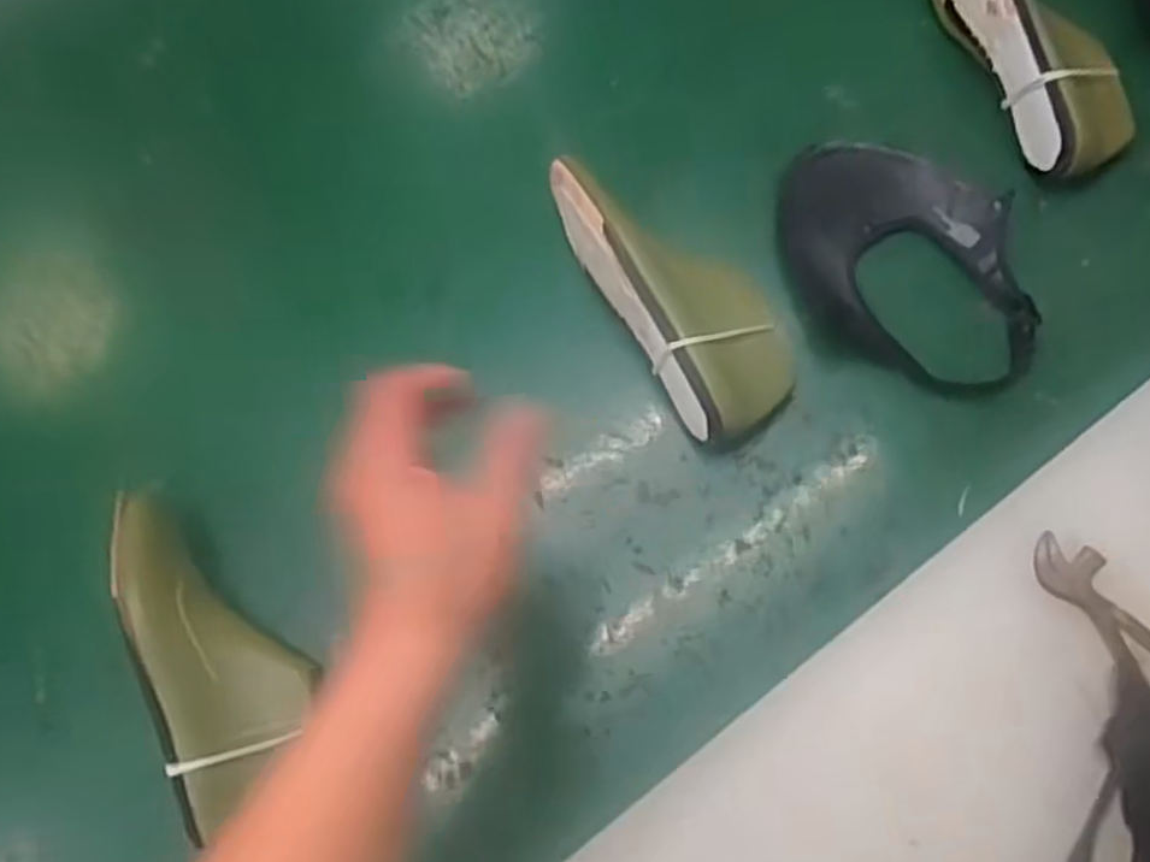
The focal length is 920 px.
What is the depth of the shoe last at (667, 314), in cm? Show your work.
Endpoints: (564, 158), (744, 441)
Real span ≈ 24.3 cm
Span in the image = sqrt((744 - 564)^2 + (441 - 158)^2) = 335 px
Depth = focal length * real span / span in the image = 920 * 24.3 / 335 = 66.7 cm
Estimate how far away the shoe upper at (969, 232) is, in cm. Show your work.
Endpoints: (795, 298), (1031, 298)
Real span ≈ 18.1 cm
Span in the image = 1031 - 795 = 236 px
Depth = focal length * real span / span in the image = 920 * 18.1 / 236 = 70.6 cm
